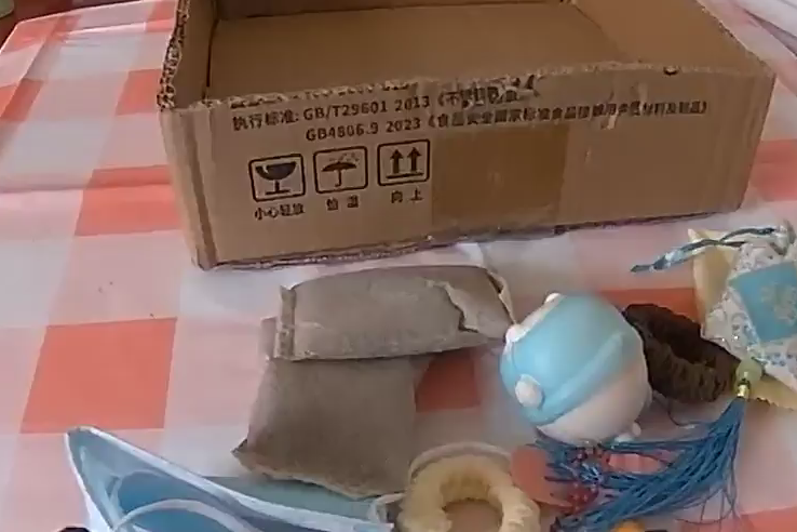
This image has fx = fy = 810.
The camera is staying still. Which way should the blue-and-white toy move so it's centred from side to side in the photo? Answer: left
On screen, must the blue-and-white toy move down or up to reach the cardboard box at (x=470, y=124)? Answer: up
Estimate the width of the blue-and-white toy: is it above 7 cm? Reply YES or NO. Answer: NO
